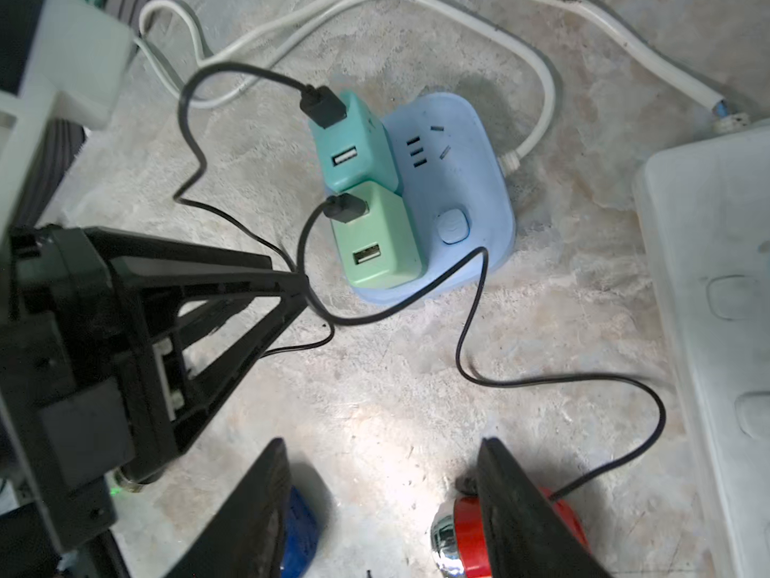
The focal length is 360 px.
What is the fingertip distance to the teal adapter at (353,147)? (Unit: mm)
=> The straight-line distance between the gripper tips and the teal adapter at (353,147) is 114mm.
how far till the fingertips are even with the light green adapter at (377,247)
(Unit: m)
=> Ignoring sideways offset, the light green adapter at (377,247) is ahead of the fingertips along the tool axis by 0.075m.
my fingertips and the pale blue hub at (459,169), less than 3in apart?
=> No
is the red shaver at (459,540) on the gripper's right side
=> Yes
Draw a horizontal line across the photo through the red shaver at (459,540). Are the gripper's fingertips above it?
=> Yes.
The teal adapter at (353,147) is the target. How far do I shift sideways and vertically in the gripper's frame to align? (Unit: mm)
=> The in-plane displacement from the gripper axis to the teal adapter at (353,147) amounts to 11mm left and 56mm up.
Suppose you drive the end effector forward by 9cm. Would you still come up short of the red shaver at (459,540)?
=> No
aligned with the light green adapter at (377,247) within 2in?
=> Yes
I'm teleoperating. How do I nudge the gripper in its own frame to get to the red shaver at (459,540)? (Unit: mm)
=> Measured from the fingertips in the gripper's frame, the red shaver at (459,540) lies 39mm right, 102mm down and 35mm forward.
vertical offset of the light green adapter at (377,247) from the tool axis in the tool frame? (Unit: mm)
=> For the arm to point straight at the light green adapter at (377,247), its up/down shift in the gripper frame is 22mm up.
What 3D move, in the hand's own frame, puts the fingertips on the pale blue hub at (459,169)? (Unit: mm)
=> The hand-frame displacement from the fingertips to the pale blue hub at (459,169) is 42mm right, 41mm up and 123mm forward.
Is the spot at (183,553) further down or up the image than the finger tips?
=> In the image, the spot at (183,553) appears further down.
